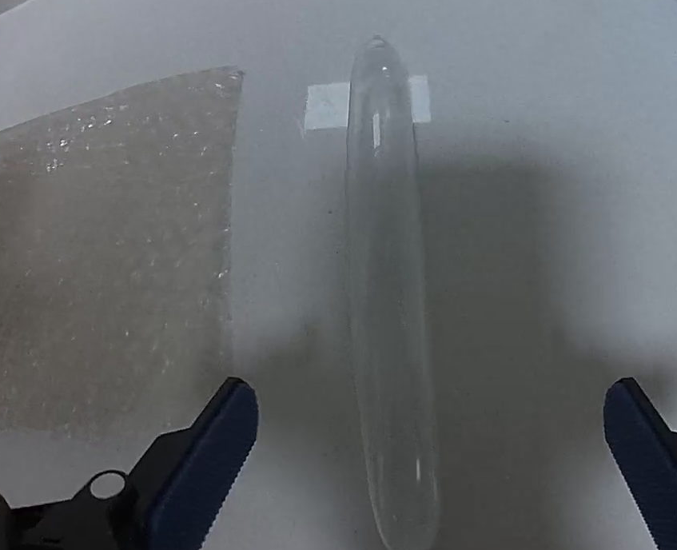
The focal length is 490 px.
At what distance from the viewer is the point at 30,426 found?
194mm

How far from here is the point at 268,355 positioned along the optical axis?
0.183m

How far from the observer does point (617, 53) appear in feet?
0.657

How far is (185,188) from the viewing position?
216 millimetres

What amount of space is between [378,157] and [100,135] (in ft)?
0.516

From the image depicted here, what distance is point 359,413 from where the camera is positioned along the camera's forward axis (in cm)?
16.9

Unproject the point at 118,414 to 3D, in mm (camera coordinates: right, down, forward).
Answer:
(-94, 58, 187)

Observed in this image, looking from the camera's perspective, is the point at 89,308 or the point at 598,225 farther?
the point at 89,308

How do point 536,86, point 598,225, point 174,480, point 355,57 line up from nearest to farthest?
point 174,480, point 598,225, point 536,86, point 355,57

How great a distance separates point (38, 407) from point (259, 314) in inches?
4.84

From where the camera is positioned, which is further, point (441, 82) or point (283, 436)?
point (441, 82)

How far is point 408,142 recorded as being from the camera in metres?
0.202

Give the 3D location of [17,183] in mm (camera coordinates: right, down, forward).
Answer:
(-196, -50, 247)

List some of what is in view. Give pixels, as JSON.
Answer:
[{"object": "long clear plastic air tube", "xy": [388, 280]}]

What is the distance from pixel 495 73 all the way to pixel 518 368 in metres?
0.135

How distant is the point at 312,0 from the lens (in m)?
0.247

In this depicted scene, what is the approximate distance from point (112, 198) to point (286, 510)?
16.2 cm

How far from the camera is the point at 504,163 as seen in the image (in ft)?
0.626
